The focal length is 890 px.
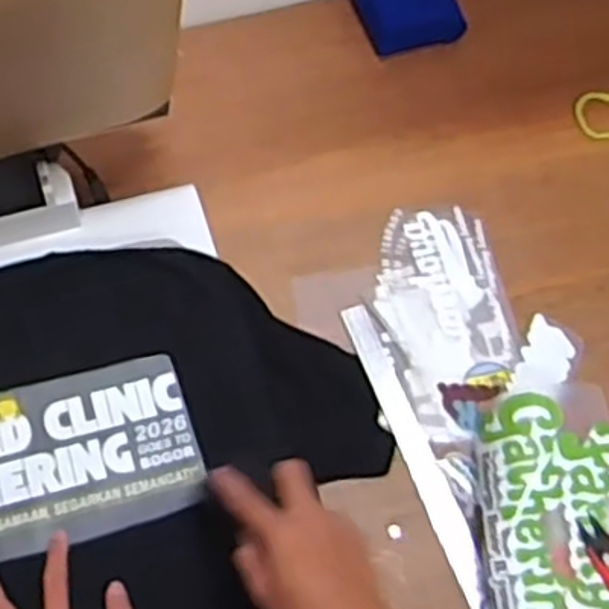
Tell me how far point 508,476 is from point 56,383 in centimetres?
41.6

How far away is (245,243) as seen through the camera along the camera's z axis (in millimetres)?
965

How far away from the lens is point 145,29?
68.7cm

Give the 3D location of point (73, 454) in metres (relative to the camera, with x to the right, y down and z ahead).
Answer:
(-0.196, 0.128, 0.729)

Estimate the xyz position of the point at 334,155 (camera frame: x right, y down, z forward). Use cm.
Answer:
(2.9, -16.5, 101.4)

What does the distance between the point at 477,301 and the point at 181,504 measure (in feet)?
1.28

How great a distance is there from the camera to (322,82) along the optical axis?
1053mm

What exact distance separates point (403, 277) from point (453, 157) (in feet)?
0.51

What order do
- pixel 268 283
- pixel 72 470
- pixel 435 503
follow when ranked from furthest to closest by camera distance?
pixel 268 283 → pixel 435 503 → pixel 72 470

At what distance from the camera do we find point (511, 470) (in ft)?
2.76

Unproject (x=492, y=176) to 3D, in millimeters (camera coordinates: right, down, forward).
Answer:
(198, -137, 1011)

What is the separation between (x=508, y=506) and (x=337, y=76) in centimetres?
52.0

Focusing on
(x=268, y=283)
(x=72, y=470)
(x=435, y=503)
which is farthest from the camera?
(x=268, y=283)

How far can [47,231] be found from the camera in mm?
839

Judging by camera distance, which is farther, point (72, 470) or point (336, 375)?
point (336, 375)

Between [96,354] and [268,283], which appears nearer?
[96,354]

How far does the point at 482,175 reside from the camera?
1.01 metres

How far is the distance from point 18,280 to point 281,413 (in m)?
0.27

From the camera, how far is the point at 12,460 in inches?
28.36

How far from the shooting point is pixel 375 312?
92.7cm

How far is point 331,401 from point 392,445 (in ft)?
0.23

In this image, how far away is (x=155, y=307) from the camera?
77.4 cm
